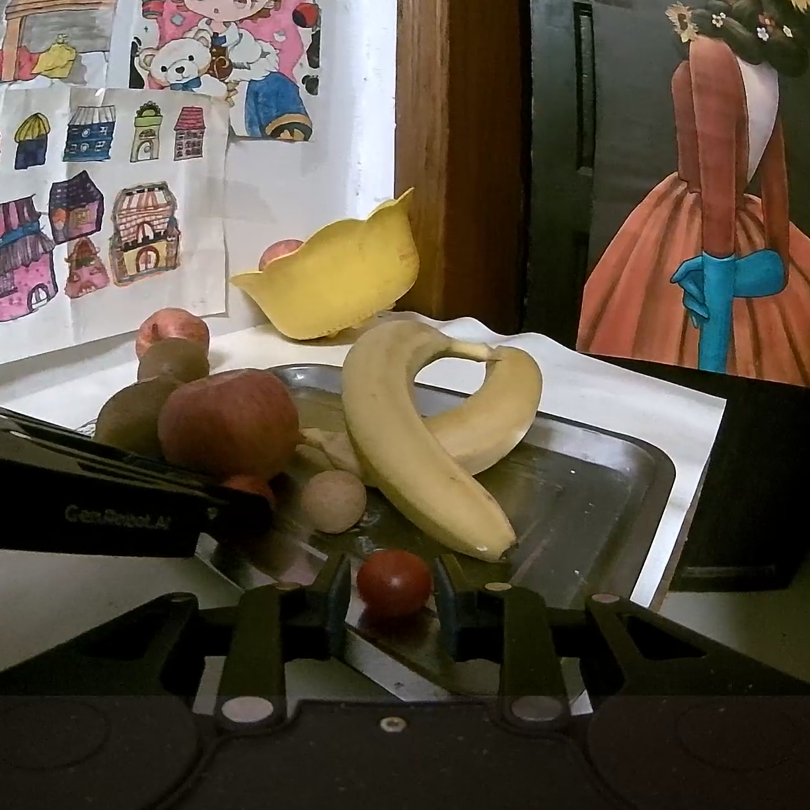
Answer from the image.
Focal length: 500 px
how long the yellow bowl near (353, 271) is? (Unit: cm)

16.5 centimetres

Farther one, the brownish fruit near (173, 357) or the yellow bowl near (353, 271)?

The yellow bowl

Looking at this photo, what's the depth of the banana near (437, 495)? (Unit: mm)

187 millimetres

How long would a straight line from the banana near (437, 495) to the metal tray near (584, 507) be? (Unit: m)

0.083 metres

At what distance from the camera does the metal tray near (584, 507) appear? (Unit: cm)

22.3 centimetres

